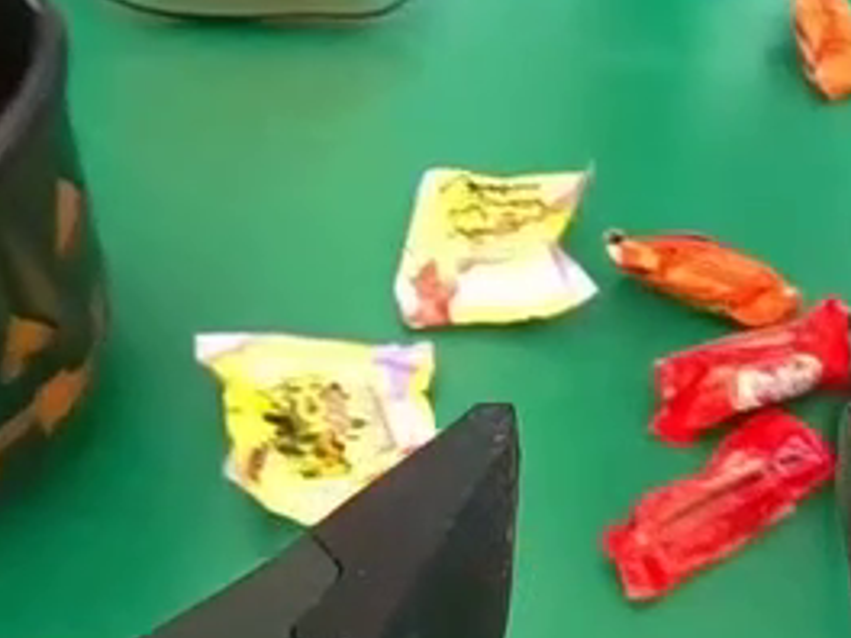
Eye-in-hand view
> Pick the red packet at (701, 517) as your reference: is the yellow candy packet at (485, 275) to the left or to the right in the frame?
left
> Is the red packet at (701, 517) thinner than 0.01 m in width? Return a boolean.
false
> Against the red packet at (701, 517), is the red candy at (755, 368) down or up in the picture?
up
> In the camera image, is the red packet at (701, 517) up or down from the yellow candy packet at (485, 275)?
down
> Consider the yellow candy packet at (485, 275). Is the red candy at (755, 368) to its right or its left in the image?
right
